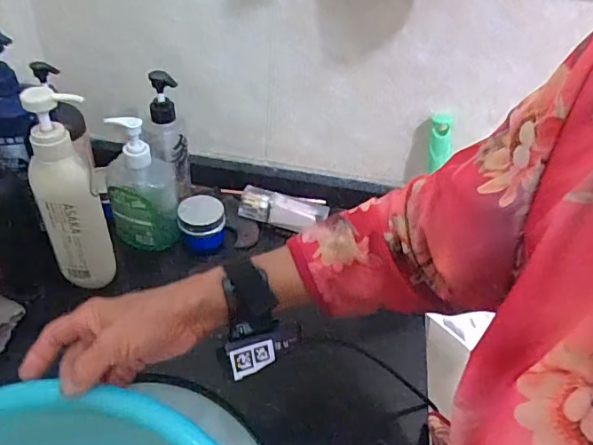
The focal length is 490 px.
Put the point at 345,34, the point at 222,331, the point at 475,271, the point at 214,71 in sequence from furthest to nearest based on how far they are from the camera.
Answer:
the point at 214,71
the point at 345,34
the point at 222,331
the point at 475,271

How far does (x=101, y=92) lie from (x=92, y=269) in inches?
10.13

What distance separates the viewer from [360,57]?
0.60 meters

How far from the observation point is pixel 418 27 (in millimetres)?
573

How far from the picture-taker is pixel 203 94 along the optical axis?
657mm

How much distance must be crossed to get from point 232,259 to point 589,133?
1.551ft

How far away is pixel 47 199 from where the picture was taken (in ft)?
1.59

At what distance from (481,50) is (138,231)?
1.515ft

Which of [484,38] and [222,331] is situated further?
[484,38]

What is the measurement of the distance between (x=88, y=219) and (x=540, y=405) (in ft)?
1.44

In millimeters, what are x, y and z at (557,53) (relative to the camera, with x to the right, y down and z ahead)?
(287, -186, 554)

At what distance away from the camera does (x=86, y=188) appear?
0.49 m

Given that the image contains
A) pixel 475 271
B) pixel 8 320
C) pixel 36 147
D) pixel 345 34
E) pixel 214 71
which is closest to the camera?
pixel 475 271

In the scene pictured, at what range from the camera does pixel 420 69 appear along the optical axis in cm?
60.2

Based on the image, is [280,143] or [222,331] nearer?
[222,331]

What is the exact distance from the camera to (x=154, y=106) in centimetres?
59.4

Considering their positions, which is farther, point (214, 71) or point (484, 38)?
point (214, 71)

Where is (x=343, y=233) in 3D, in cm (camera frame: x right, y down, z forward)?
(3.9, 0.9, 41.2)

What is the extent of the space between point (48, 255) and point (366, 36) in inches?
17.74

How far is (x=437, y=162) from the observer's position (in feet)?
2.10

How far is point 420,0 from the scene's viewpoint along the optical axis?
54.8 centimetres

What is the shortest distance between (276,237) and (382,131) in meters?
0.20

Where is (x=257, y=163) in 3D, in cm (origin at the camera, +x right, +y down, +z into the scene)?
(-5.6, -8.5, 71.5)
